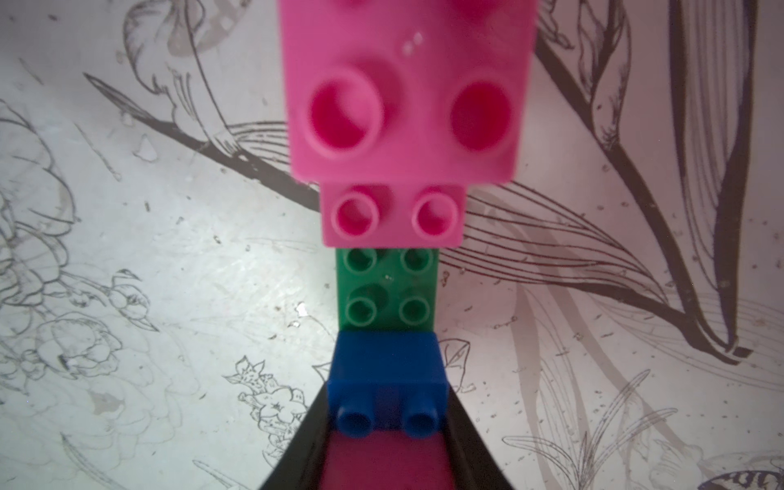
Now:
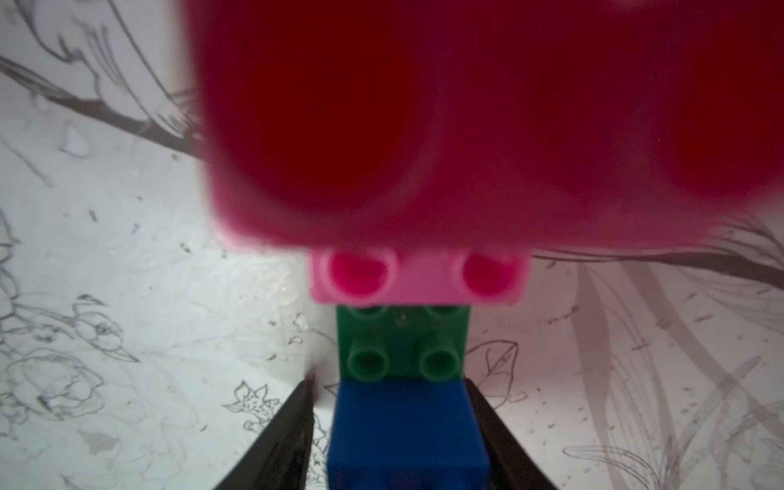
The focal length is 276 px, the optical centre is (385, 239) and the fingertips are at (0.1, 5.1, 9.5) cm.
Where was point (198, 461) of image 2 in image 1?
[192, 427]
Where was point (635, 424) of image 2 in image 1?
[559, 419]
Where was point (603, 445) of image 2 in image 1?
[534, 436]
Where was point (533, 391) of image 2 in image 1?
[480, 384]
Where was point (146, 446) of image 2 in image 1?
[148, 409]
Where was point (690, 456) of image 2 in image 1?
[601, 451]
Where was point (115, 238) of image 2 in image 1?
[161, 226]
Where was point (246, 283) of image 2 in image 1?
[261, 273]
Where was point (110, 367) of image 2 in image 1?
[131, 333]
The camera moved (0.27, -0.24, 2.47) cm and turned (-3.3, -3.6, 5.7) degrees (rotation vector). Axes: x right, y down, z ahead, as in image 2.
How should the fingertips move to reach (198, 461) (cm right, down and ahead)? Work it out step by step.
Same point in image 1: (192, 427)
Lens distortion: small
With the camera's turn undone = (192, 427) rotated by (3.3, 3.6, -5.7) degrees = (240, 414)
Shift in y = 414 - 461 = -47 px
Pixels from centre = 414 - 239 = 175 px
Depth = (focal length × move down - pixels from centre × move ahead) / shift = (276 × (-0.24) - 175 × 2.47) / (-47) = (-66.24 - 432.25) / (-47) = -498.49 / (-47) = 10.6 cm
Right of the camera ≈ -7.2 cm
Down from the camera ≈ 8.0 cm
From the fingertips = (right, down, depth) - fingertips = (-7.2, 8.0, 10.6) - (0.1, 5.1, 9.5) = (-7.3, 2.9, 1.1) cm
Between the fingers? no
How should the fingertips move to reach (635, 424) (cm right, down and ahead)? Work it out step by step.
Same point in image 1: (559, 419)
Lens distortion: small
With the camera's turn undone = (559, 419) rotated by (3.3, 3.6, -5.7) degrees = (594, 386)
Shift in x = 594 - 635 = -41 px
Pixels from centre = 594 - 385 = 209 px
Depth = (focal length × move right - pixels from centre × move ahead) / shift = (276 × 0.27 - 209 × 2.47) / (-41) = (74.52 - 516.23) / (-41) = -441.71 / (-41) = 10.8 cm
Right of the camera ≈ 9.8 cm
Down from the camera ≈ 6.8 cm
From the fingertips = (right, down, depth) - fingertips = (9.8, 6.8, 10.8) - (0.1, 5.1, 9.5) = (9.7, 1.7, 1.3) cm
Between the fingers? no
